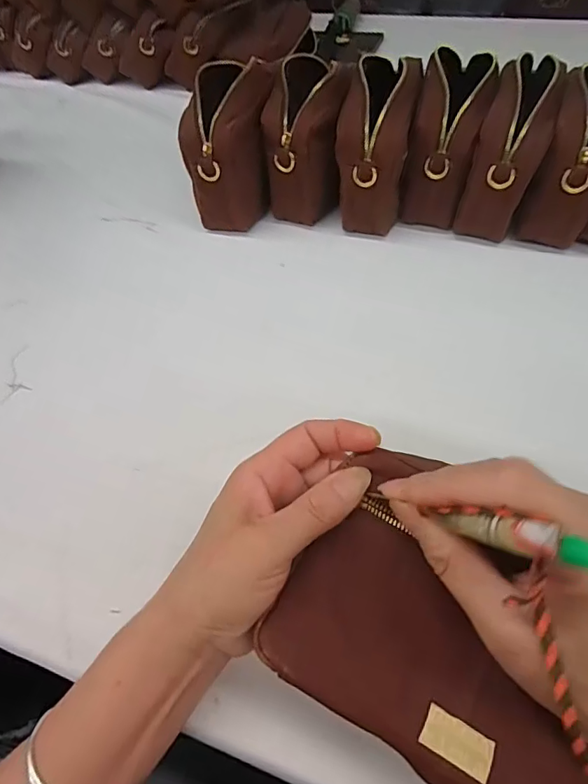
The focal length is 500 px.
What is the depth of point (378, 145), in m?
0.501
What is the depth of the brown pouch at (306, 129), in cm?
56.1
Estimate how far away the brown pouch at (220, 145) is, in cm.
55.3
